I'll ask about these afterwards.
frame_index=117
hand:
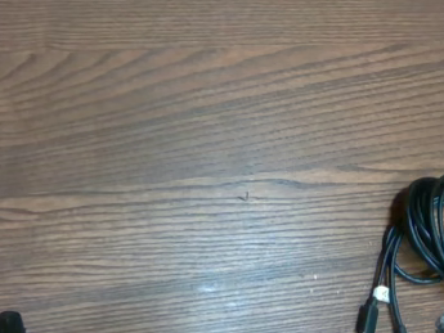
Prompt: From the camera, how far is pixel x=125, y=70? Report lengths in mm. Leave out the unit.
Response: 350

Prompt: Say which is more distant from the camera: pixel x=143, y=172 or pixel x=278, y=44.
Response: pixel x=278, y=44

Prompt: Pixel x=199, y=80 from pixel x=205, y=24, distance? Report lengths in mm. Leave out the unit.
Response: 59

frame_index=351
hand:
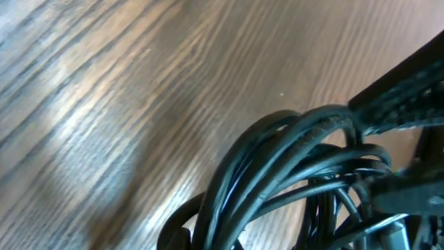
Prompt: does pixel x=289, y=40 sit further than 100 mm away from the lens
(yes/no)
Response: Yes

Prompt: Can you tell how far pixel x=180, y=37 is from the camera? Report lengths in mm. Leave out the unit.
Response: 160

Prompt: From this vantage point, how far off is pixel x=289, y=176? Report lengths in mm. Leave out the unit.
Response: 95

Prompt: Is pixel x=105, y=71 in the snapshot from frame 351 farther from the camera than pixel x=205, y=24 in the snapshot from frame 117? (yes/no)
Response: No

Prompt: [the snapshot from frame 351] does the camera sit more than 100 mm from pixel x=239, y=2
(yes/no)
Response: Yes

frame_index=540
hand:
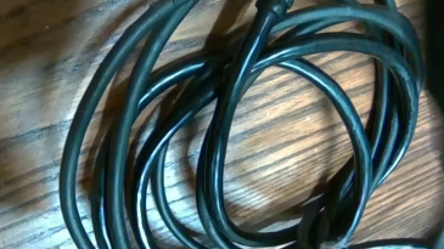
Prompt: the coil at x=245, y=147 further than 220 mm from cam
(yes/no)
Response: No

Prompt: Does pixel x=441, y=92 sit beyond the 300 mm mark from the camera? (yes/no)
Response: No

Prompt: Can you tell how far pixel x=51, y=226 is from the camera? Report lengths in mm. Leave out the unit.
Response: 105

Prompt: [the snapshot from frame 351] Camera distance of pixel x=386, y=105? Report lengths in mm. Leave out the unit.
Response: 107

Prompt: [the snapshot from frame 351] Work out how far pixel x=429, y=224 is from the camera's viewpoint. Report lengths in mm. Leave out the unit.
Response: 314

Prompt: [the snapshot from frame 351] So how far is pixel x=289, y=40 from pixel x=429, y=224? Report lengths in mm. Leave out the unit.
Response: 241

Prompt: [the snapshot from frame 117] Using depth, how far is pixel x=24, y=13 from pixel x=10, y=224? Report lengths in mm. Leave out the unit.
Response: 182

